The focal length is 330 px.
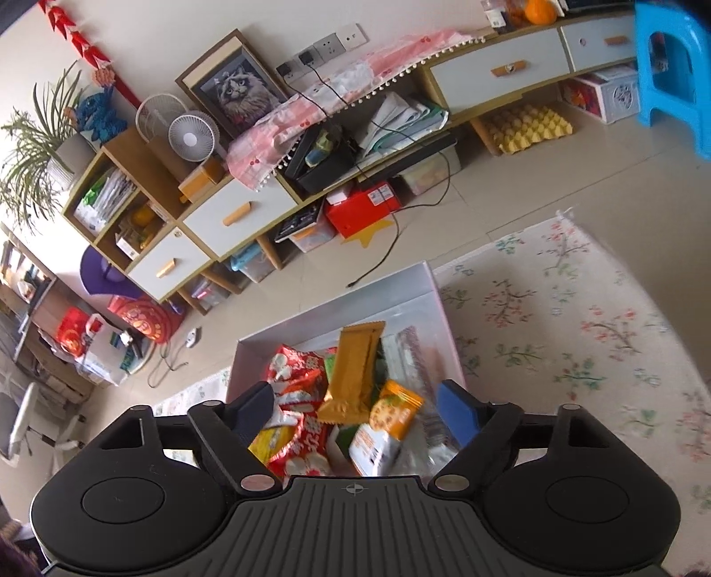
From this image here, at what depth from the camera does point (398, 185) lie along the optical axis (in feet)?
3.427

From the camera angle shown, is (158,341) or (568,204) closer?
(568,204)

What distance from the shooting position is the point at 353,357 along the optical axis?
0.888 feet

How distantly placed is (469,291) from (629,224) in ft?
2.000

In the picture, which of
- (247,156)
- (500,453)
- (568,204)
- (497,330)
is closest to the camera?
(500,453)

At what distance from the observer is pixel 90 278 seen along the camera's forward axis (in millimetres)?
1084

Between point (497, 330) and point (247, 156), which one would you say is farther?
point (247, 156)

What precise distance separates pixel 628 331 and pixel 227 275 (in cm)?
129.6

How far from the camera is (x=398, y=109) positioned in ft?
2.768

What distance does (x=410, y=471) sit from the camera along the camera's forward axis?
19.8cm

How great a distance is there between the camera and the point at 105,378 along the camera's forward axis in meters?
1.483

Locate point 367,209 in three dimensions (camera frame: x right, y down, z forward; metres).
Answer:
(0.036, -0.312, 1.030)

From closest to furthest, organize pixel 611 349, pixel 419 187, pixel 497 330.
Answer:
pixel 611 349 < pixel 497 330 < pixel 419 187

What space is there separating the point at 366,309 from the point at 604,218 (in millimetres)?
677

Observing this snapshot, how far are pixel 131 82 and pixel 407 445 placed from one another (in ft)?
4.623

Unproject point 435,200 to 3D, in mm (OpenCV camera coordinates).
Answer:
(246, -330, 977)

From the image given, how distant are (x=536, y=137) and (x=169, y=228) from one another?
128.0 cm

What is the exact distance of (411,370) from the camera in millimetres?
244

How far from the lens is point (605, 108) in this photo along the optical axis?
2.372 ft

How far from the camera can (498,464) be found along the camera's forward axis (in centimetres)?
6.5

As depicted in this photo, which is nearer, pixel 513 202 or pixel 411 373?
pixel 411 373

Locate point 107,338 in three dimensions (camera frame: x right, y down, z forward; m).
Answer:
(-1.363, 0.176, 1.438)

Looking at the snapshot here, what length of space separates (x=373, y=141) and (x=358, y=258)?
14.19 inches
